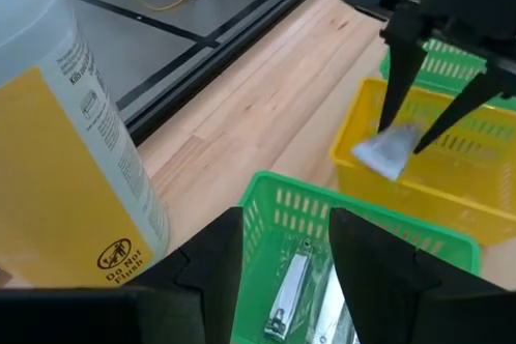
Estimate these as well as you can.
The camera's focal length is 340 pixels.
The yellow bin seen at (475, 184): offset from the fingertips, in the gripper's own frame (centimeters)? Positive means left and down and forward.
[-18.5, 6.2, 18.0]
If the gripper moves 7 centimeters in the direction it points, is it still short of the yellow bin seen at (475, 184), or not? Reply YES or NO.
YES
